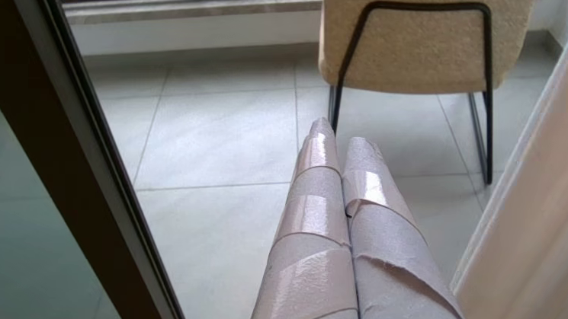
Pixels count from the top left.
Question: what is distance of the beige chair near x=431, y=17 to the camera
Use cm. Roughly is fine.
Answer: 130 cm.

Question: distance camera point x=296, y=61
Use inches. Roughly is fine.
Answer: 92 in.

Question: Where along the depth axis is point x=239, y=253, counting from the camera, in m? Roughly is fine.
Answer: 1.52 m.

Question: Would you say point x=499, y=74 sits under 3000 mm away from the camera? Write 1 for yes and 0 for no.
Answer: 1

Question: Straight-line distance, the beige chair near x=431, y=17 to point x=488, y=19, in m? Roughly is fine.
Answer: 0.15 m.

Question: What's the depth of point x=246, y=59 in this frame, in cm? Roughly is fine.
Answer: 236 cm.

